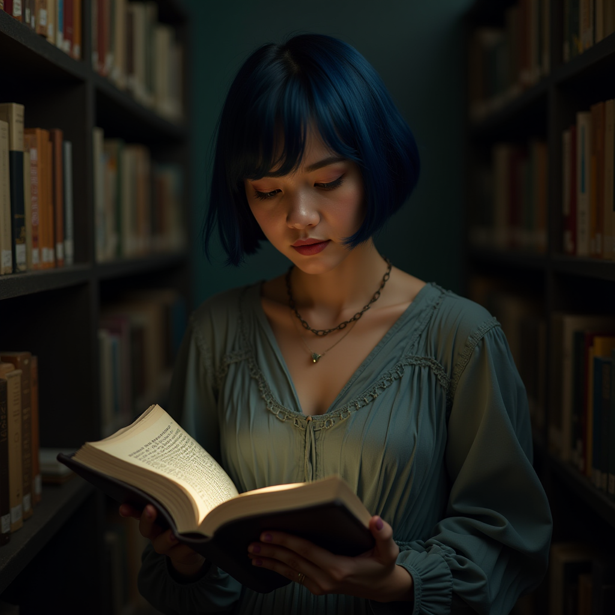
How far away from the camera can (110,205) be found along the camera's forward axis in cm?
175

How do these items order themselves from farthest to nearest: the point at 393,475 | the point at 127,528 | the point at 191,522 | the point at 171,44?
the point at 171,44 → the point at 127,528 → the point at 393,475 → the point at 191,522

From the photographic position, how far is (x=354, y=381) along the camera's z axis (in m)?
1.08

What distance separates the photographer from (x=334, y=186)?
40.1 inches

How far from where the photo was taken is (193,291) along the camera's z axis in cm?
251

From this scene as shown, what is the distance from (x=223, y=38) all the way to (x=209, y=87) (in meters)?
0.19

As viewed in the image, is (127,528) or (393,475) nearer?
(393,475)

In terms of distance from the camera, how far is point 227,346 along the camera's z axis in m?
1.20

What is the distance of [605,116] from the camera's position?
1218mm

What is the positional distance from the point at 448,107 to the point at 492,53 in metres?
0.24

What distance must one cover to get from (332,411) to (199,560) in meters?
0.31

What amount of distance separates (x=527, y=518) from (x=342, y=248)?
1.74 feet

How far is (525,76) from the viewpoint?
185 centimetres

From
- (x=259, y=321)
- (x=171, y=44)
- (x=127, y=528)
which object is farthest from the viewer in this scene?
(x=171, y=44)

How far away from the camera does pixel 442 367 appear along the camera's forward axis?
3.49ft

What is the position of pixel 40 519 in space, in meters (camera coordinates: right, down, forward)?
(-0.49, 0.39, 1.15)

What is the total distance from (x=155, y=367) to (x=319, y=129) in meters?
1.47

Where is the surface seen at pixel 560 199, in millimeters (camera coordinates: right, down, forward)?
(579, -247, 1445)

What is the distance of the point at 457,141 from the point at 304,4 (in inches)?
29.7

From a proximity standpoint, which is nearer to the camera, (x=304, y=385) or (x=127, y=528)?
(x=304, y=385)

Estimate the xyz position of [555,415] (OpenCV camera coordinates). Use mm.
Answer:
(590, 257, 1500)

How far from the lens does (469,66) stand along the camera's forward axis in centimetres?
233
